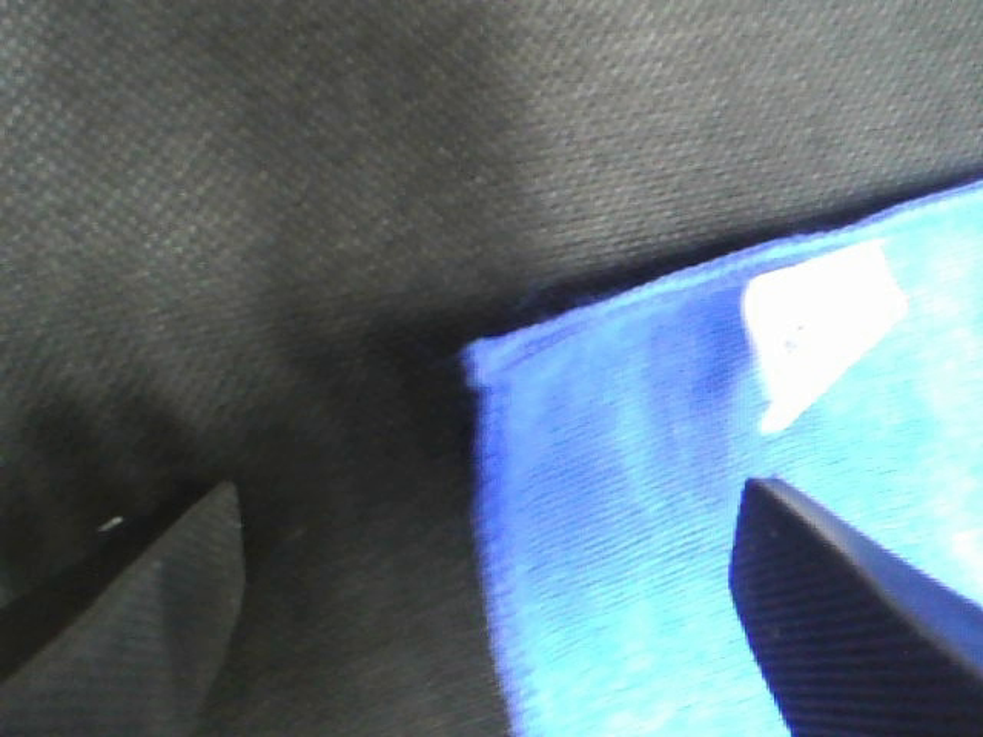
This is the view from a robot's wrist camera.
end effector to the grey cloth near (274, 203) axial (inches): 0.5
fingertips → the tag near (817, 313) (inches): 2.7
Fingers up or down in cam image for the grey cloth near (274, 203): up
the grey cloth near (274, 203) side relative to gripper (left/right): left
